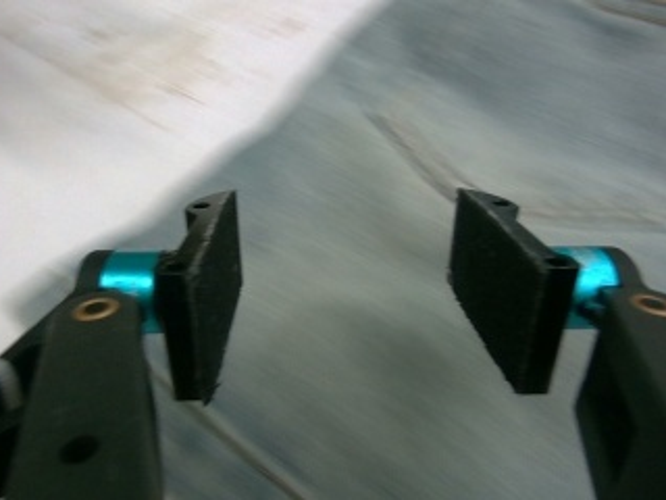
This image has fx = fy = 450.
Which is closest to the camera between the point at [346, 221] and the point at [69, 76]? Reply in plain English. Of the point at [346, 221] and the point at [69, 76], the lower depth value goes to the point at [346, 221].
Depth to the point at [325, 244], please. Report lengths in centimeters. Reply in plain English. The camera sees the point at [325, 244] at a depth of 15 centimeters.
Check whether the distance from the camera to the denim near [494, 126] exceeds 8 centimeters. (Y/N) Y
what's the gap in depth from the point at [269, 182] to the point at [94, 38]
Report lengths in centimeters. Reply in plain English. Compared with the point at [269, 182], the point at [94, 38] is farther from the lens by 10 centimeters.
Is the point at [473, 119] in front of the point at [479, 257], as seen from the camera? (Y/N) N
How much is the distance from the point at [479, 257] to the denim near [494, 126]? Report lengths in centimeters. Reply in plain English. As the crow flies, the point at [479, 257] to the denim near [494, 126] is 9 centimeters.
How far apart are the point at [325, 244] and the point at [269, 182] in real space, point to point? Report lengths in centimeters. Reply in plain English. In the real scene, the point at [325, 244] and the point at [269, 182] are separated by 3 centimeters, point to point.
